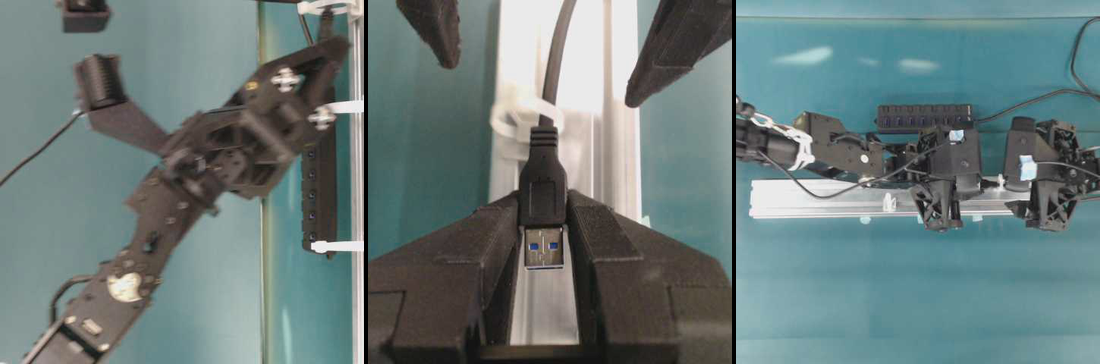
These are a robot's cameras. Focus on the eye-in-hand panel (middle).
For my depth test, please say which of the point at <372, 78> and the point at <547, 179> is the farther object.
point at <372, 78>
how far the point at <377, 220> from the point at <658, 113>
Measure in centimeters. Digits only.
13.8
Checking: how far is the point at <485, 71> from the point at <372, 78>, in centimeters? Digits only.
5.5
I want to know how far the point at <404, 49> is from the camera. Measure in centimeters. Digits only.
23.9
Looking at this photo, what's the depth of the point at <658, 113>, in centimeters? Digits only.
22.8
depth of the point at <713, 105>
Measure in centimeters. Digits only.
22.9
